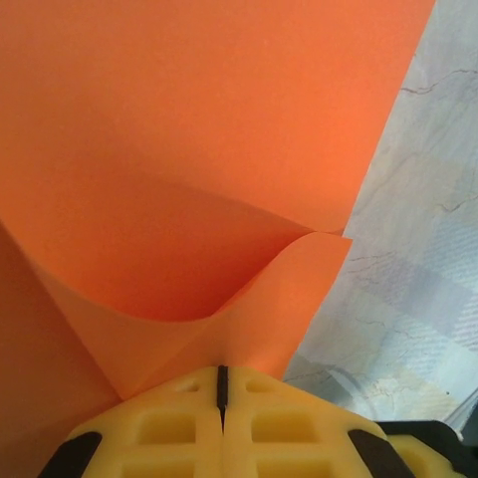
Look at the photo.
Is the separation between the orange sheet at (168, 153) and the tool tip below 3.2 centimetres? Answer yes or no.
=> no
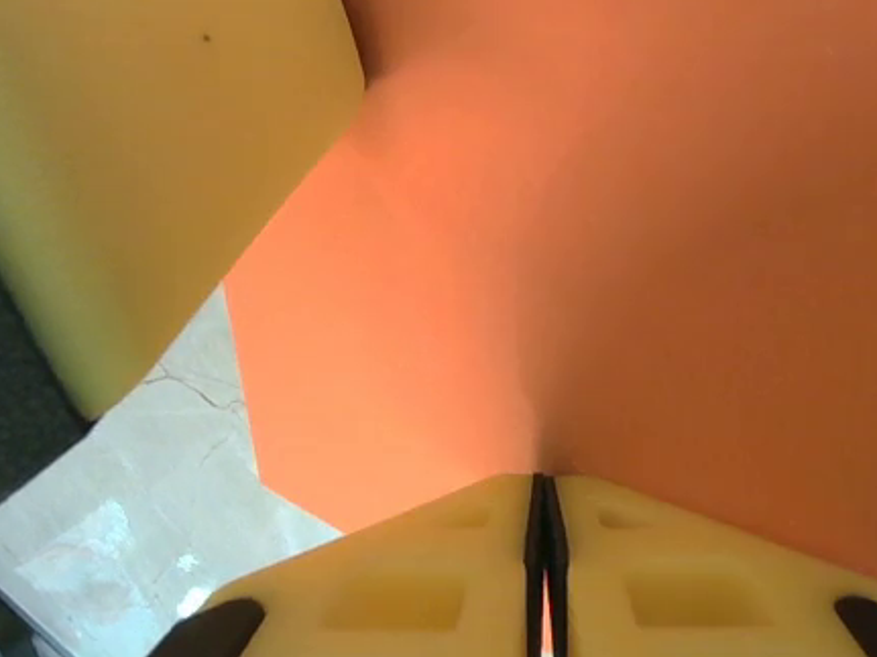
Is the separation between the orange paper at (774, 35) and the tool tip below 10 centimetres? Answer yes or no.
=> yes
